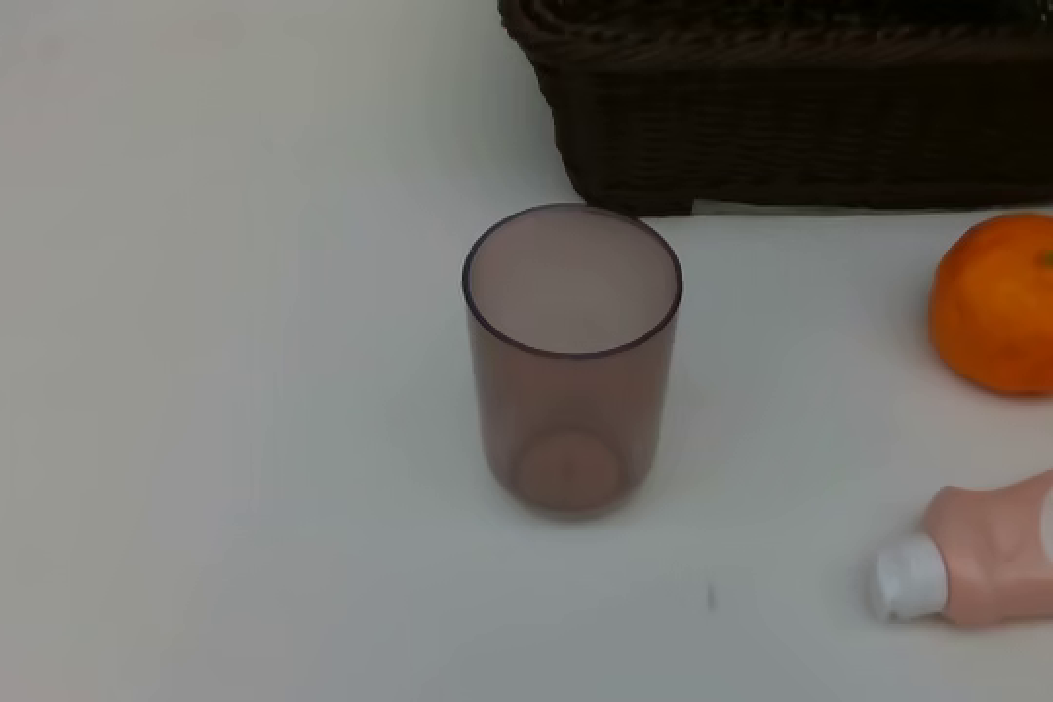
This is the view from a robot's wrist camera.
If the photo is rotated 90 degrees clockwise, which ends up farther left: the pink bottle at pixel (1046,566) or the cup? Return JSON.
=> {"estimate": "the pink bottle"}
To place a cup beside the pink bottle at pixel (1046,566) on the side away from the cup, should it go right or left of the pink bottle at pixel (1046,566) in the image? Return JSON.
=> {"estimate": "right"}
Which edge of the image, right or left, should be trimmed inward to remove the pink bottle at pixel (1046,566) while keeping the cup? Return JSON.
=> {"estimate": "right"}
